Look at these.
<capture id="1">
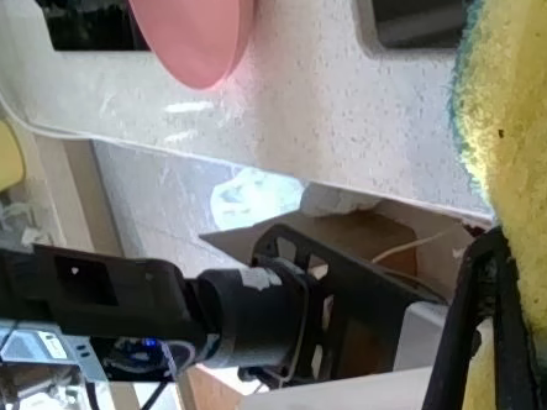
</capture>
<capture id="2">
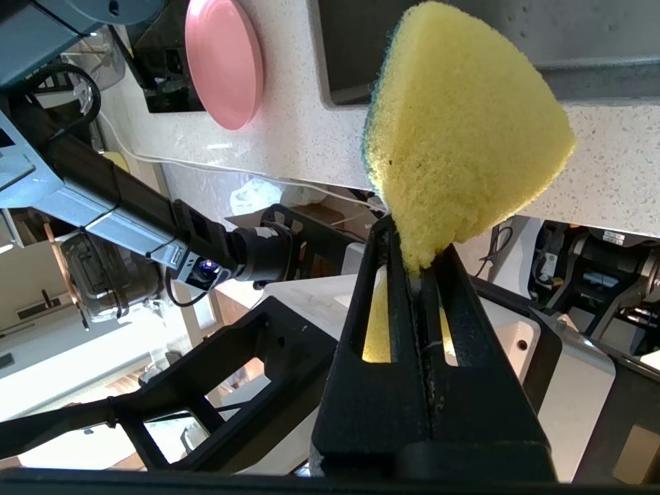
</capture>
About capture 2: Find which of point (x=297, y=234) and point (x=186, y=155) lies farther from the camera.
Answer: point (x=186, y=155)
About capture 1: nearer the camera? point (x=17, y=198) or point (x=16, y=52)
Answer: point (x=16, y=52)
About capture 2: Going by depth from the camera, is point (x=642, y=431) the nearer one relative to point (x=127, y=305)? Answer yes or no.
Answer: yes
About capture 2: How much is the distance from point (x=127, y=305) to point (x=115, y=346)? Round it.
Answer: approx. 239 cm
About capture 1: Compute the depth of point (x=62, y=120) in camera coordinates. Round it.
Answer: approx. 116 cm
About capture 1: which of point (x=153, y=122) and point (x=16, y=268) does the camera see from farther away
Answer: point (x=153, y=122)
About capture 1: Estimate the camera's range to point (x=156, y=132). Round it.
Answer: approx. 91 cm
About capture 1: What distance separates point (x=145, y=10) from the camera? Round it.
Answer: approx. 77 cm
